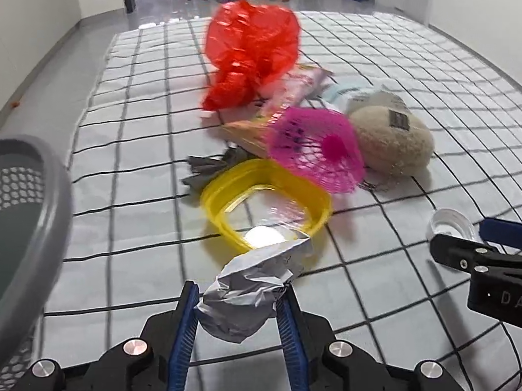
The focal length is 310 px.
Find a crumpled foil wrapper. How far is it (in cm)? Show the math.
Position in the image: (245, 301)
Edges: (229, 261), (277, 300)
Size in pixels = √((277 - 229)² + (300 - 261)²) = 62 px
Actual size ≈ 2.2 cm
Depth = focal length · actual size / size in pixels = 310 · 2.2 / 62 = 11.0 cm
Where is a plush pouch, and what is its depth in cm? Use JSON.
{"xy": [393, 141], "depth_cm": 19.9}
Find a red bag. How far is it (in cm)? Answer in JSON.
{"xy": [253, 48], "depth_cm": 26.8}
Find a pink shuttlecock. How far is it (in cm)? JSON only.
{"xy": [313, 151], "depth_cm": 23.1}
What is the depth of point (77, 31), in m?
2.195
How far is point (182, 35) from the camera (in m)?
0.454
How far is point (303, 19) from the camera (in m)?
0.506
